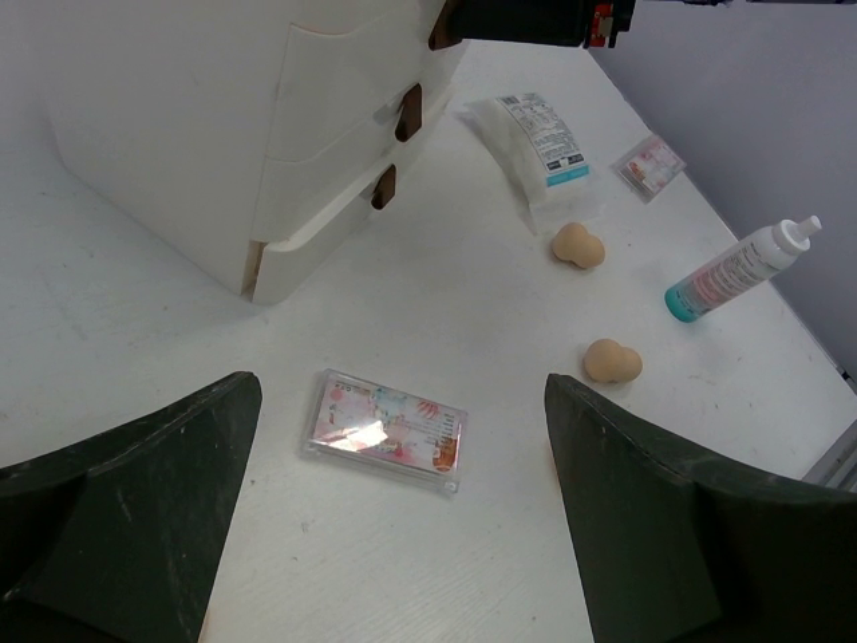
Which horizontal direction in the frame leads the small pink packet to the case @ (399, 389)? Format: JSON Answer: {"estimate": "left"}
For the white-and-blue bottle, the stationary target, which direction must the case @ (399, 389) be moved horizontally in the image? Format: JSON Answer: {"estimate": "right"}
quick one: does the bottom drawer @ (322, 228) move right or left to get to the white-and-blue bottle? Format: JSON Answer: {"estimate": "right"}
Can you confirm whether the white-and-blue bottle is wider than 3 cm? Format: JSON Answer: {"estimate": true}
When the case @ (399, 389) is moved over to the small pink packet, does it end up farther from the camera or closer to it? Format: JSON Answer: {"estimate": "farther"}
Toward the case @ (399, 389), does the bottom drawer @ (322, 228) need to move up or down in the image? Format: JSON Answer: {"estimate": "down"}
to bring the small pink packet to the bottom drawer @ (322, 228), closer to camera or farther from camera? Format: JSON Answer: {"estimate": "closer"}
